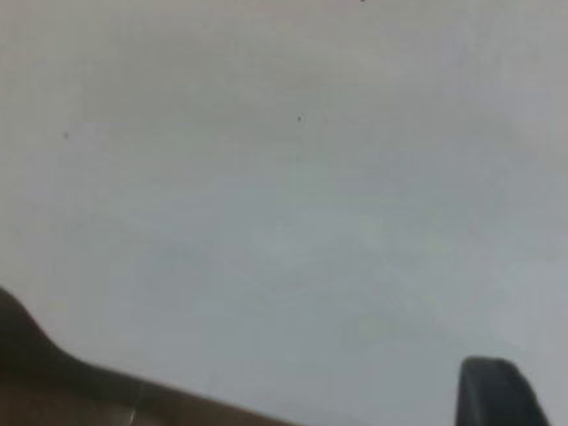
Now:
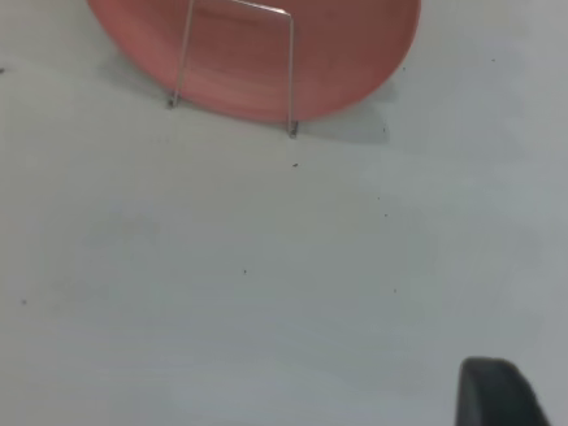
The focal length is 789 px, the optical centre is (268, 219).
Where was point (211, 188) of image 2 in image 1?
[268, 21]
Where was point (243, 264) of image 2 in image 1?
[297, 110]
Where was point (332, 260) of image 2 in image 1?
[394, 112]
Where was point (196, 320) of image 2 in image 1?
[243, 167]
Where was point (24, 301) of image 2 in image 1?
[64, 134]
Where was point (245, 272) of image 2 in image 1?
[298, 118]
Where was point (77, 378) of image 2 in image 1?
[117, 219]
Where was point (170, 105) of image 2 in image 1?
out of view
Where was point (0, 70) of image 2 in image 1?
out of view
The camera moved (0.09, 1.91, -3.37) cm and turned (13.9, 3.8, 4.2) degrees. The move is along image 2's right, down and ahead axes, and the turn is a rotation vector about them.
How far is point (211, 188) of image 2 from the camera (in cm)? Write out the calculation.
Match in image 1: (268, 21)
Lens distortion: small
With the camera's turn undone = (268, 21) rotated by (-13.9, -3.8, -4.2) degrees = (209, 218)
Disparity in y = 218 - 188 = 30 px
Pixels from centre = 218 - 219 = -1 px
Depth = (focal length * move down - pixels from centre * move ahead) / disparity = (789 * 1.91 - (-1) * (-3.37)) / 30 = (1506.99 - 3.37) / 30 = 1503.62 / 30 = 50.1 cm
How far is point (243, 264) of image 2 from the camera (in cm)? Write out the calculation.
Match in image 1: (297, 110)
Lens distortion: small
With the camera's turn undone = (297, 110) rotated by (-13.9, -3.8, -4.2) degrees = (243, 302)
Disparity in y = 302 - 264 = 38 px
Pixels from centre = 302 - 219 = 83 px
Depth = (focal length * move down - pixels from centre * move ahead) / disparity = (789 * 1.91 - 83 * (-3.37)) / 38 = (1506.99 - (-279.71)) / 38 = 1786.7 / 38 = 47.0 cm
